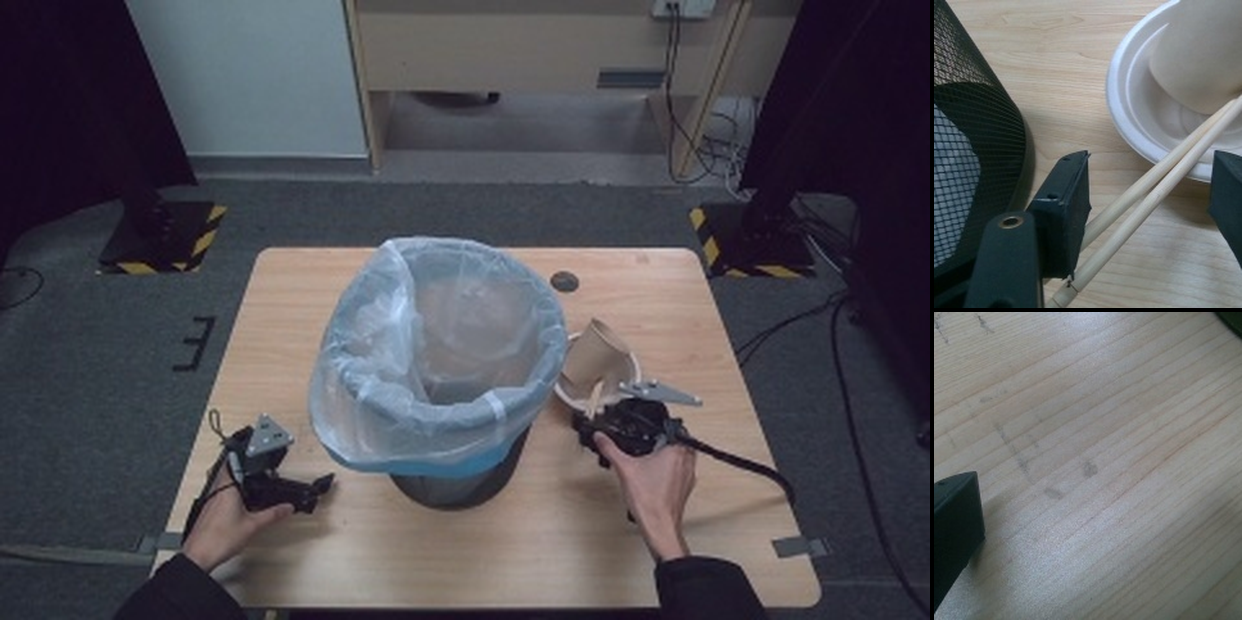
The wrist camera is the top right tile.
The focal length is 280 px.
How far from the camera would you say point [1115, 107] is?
approximately 15.8 centimeters
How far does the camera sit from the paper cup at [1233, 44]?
approximately 13.2 centimeters
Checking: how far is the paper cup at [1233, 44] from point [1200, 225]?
approximately 9.8 centimeters
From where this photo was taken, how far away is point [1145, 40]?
approximately 17.9 centimeters
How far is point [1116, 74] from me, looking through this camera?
approximately 16.7 centimeters
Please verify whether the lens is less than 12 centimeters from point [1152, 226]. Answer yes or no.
no
